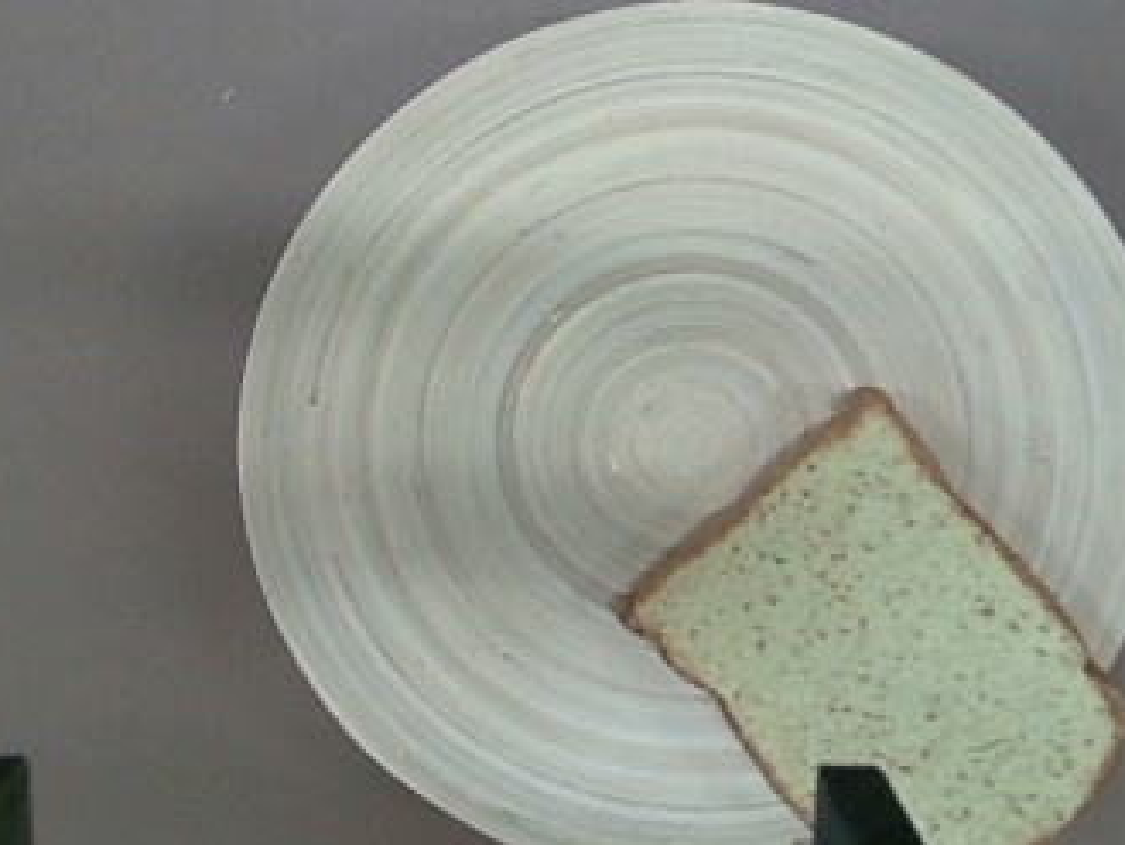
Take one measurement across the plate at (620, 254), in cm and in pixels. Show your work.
Real size: about 29.9 cm
Opposite edges: (320, 690), (1066, 164)
Size in the image = sqrt((1066 - 320)^2 + (690 - 164)^2) = 913 px
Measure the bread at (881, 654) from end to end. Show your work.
Real size: about 14.0 cm
Opposite edges: (747, 499), (1042, 841)
Size in the image = sqrt((1042 - 747)^2 + (841 - 499)^2) = 452 px
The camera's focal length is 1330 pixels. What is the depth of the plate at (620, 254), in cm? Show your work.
Distance from the camera = focal length * real size / size in the image = 1330 * 29.9 / 913 = 43.6 cm
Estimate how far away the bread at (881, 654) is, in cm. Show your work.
Distance from the camera = focal length * real size / size in the image = 1330 * 14.0 / 452 = 41.2 cm
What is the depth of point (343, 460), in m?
0.45
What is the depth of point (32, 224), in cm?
46.3
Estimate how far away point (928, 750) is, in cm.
42.4
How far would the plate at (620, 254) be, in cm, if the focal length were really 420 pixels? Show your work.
Distance from the camera = focal length * real size / size in the image = 420 * 29.9 / 913 = 13.8 cm
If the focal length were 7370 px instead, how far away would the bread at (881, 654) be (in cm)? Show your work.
Distance from the camera = focal length * real size / size in the image = 7370 * 14.0 / 452 = 228.3 cm
